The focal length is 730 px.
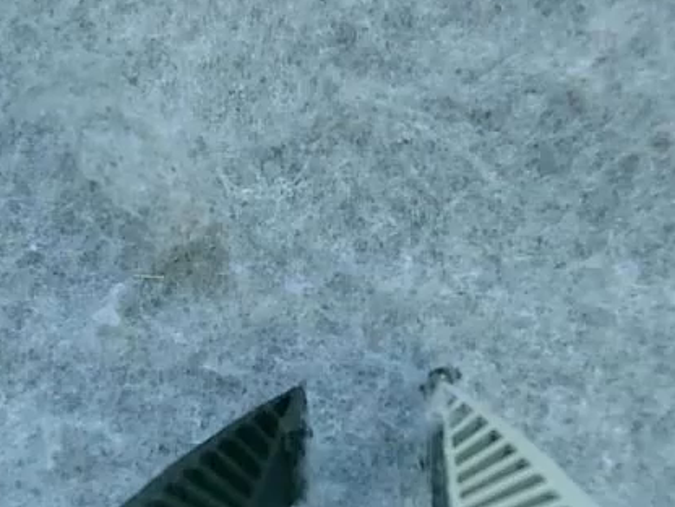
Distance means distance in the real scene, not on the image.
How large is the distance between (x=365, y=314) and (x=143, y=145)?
0.055 meters

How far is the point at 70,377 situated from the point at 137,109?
2.13 inches

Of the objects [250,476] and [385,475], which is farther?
[385,475]

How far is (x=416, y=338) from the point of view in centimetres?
13.0

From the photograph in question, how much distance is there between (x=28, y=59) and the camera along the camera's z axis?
15.3 cm

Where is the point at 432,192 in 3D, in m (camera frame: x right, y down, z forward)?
(0.017, -0.011, 0.133)

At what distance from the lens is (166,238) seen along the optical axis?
0.141m

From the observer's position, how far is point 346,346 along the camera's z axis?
0.132 metres

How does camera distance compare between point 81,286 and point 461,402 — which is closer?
point 461,402

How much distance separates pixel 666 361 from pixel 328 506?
6.3cm

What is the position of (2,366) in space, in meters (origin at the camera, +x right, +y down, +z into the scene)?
(-0.067, 0.022, 0.145)

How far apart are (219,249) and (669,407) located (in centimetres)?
8.4

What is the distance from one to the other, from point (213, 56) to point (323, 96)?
0.024 m

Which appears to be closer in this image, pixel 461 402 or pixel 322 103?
pixel 461 402

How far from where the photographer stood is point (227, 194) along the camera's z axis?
0.140 meters

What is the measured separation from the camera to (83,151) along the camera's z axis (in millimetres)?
147

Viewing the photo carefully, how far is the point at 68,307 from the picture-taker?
0.143 metres

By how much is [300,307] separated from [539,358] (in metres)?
0.043

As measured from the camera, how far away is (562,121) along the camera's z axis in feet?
0.428

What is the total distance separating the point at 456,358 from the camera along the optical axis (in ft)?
0.422

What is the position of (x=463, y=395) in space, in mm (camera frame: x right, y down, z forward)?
(21, 23, 119)
